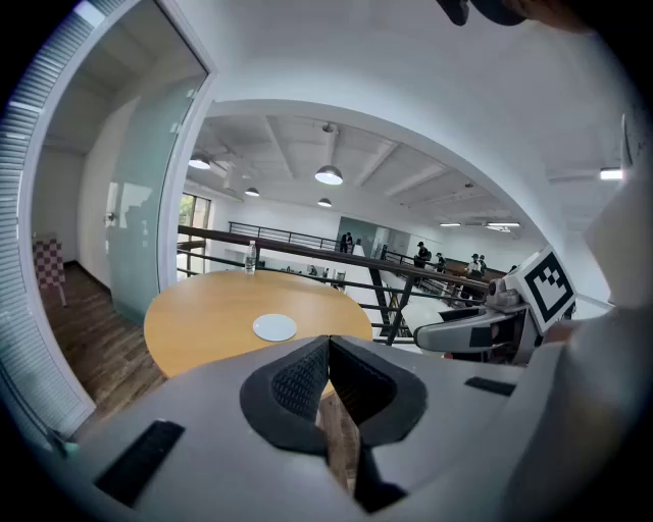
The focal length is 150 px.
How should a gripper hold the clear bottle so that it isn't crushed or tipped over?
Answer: Gently around its middle, kept upright
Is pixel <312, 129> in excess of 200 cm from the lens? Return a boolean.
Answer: true
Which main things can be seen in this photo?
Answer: Table, bottle, white disc, railing, lamps, glass door, gripper, people
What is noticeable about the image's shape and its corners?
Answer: Fisheye distortion with dark corners
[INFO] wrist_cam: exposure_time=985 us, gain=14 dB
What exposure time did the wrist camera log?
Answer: The logged exposure time was 985 us.
